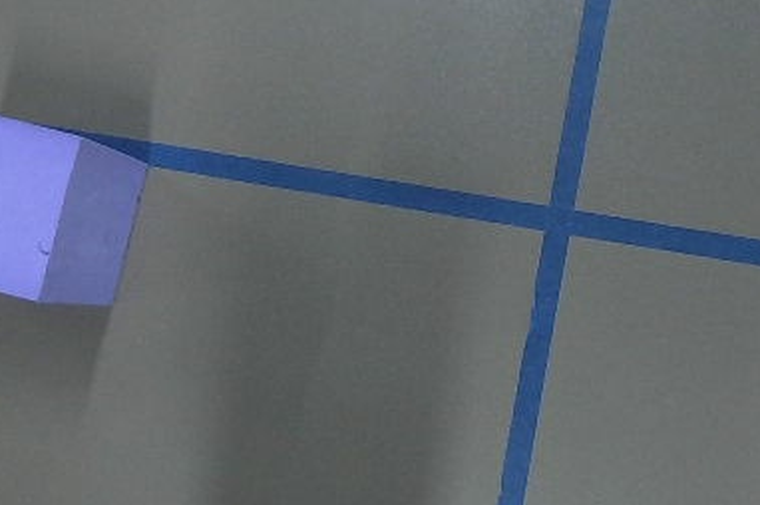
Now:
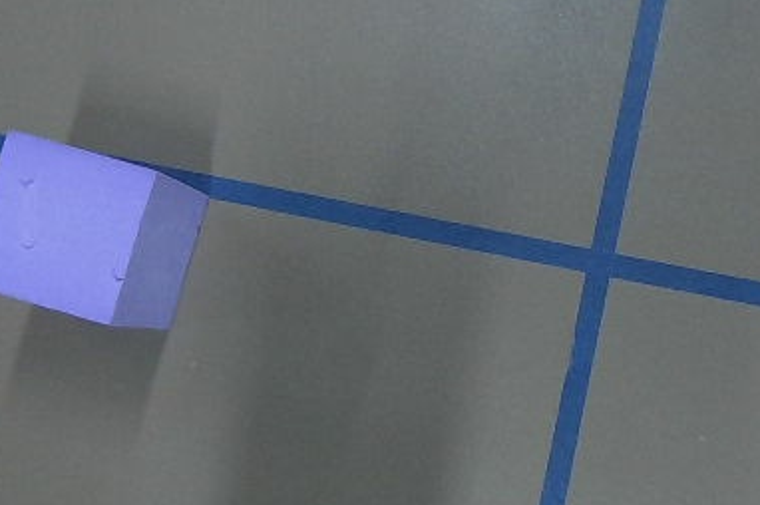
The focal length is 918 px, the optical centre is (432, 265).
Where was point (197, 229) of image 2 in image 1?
[137, 200]
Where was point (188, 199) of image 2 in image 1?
[123, 168]
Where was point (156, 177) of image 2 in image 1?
[81, 144]
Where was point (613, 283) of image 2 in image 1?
[573, 241]
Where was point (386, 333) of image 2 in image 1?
[338, 301]
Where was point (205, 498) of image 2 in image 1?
[156, 479]
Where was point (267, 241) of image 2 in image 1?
[210, 210]
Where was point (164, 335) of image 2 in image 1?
[107, 311]
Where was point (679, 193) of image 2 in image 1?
[641, 144]
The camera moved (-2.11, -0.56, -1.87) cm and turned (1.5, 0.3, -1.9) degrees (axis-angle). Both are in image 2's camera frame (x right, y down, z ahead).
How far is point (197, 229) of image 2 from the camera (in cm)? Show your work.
Same point in image 1: (137, 200)
Lens distortion: small
With the camera's turn undone = (137, 200) rotated by (-1.5, -0.3, 1.9) degrees = (134, 214)
Shift in x = 134 − 197 = -63 px
Pixels from centre = 134 − 432 = -298 px
Depth = (focal length × move right − pixels from centre × move ahead) ÷ shift = (918 × (-2.11) − (-298) × (-1.87)) ÷ (-63) = (-1936.98 − 557.26) ÷ (-63) = -2494.24 ÷ (-63) = 39.6 cm
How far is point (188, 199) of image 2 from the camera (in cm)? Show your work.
Same point in image 1: (123, 168)
Lens distortion: small
With the camera's turn undone = (123, 168) rotated by (-1.5, -0.3, 1.9) degrees = (121, 182)
Shift in x = 121 − 188 = -67 px
Pixels from centre = 121 − 432 = -311 px
Depth = (focal length × move right − pixels from centre × move ahead) ÷ shift = (918 × (-2.11) − (-311) × (-1.87)) ÷ (-67) = (-1936.98 − 581.57) ÷ (-67) = -2518.55 ÷ (-67) = 37.6 cm
